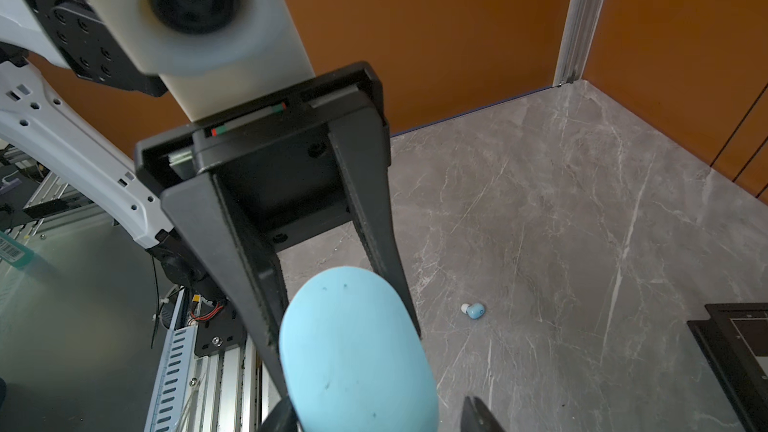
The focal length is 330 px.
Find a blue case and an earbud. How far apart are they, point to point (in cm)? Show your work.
Blue case: pixel (357, 378), depth ~ 8.8 cm
Earbud: pixel (474, 310), depth ~ 40.8 cm
Offset across the image ~ 13.7 cm
Depth offset = 40.8 - 8.8 = 32.0 cm
Total distance = sqrt(offset across the image**2 + depth offset**2) = sqrt(13.7**2 + 32.0**2) = 34.8 cm
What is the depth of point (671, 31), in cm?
52.7
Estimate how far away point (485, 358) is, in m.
0.381
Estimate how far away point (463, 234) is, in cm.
50.0
